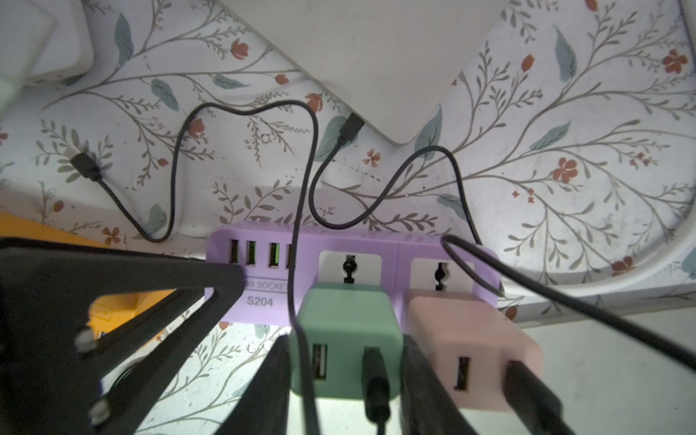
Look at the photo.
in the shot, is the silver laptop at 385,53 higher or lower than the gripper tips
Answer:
Higher.
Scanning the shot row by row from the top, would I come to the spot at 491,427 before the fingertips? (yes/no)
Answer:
No.
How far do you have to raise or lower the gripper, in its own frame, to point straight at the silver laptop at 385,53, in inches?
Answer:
4 inches up.
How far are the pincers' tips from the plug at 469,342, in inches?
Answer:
2 inches.
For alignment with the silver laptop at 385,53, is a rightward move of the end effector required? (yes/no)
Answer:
Yes.
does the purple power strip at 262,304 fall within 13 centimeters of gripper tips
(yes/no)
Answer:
Yes.
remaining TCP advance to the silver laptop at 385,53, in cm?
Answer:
11 centimeters.
